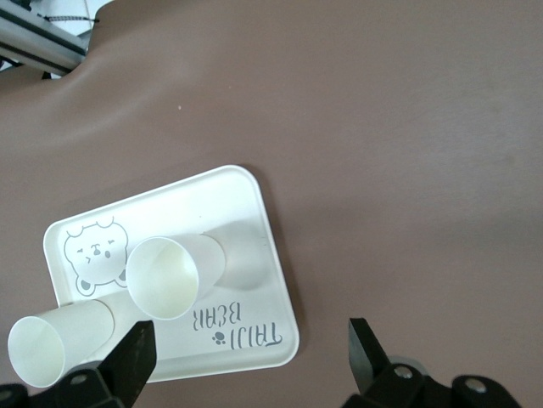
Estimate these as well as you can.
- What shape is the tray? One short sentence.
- It is a rectangle with rounded corners.
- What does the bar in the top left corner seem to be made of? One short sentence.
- It seems to be made of metal, probably aluminium.
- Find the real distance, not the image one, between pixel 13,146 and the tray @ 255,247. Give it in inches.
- approximately 14.6 inches
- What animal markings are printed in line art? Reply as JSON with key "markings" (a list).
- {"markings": ["cartoon bear-like animal", "paw print"]}
